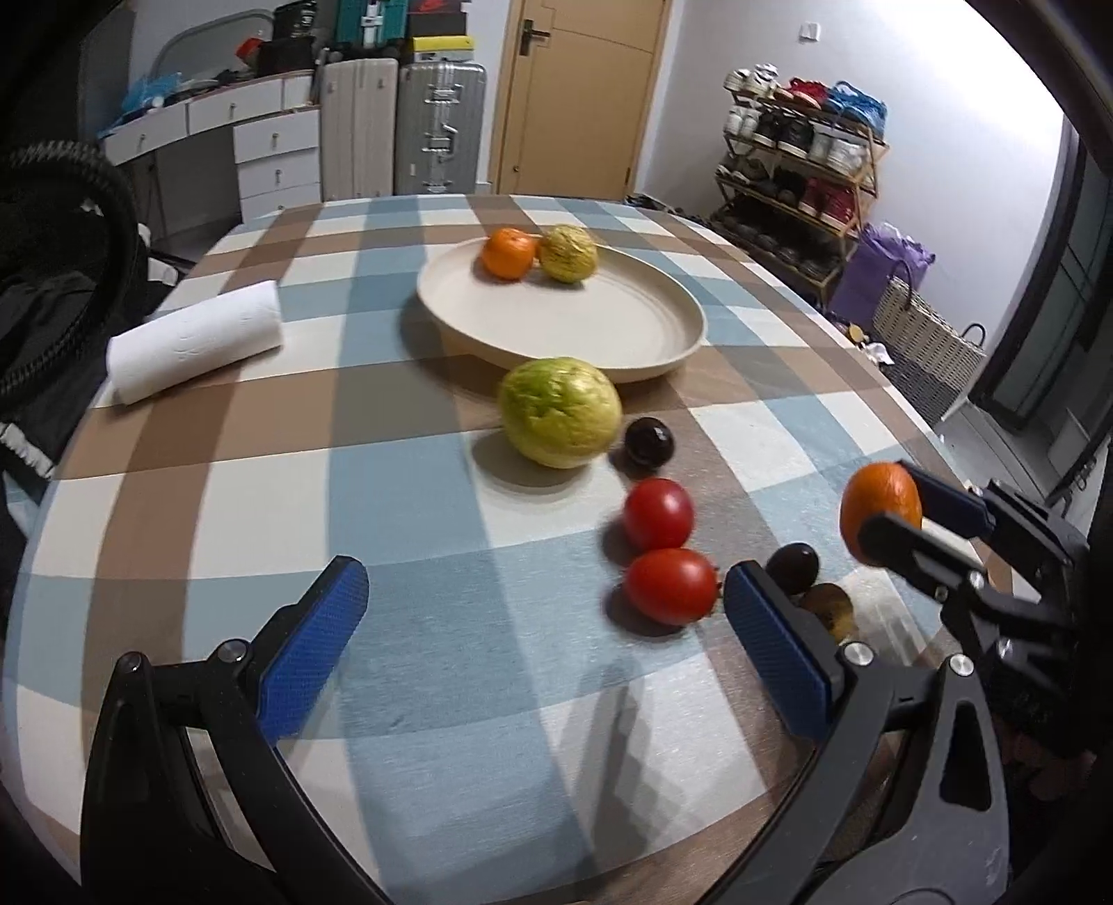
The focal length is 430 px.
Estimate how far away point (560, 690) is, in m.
0.146
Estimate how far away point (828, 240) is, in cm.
145.3
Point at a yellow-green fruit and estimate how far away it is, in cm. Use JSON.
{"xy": [569, 253], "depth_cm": 34.9}
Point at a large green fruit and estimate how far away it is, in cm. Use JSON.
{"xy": [561, 411], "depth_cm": 19.4}
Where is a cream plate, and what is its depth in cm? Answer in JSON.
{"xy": [630, 335], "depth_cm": 32.7}
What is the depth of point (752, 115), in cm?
135.9
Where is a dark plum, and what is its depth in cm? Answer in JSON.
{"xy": [649, 441], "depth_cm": 22.3}
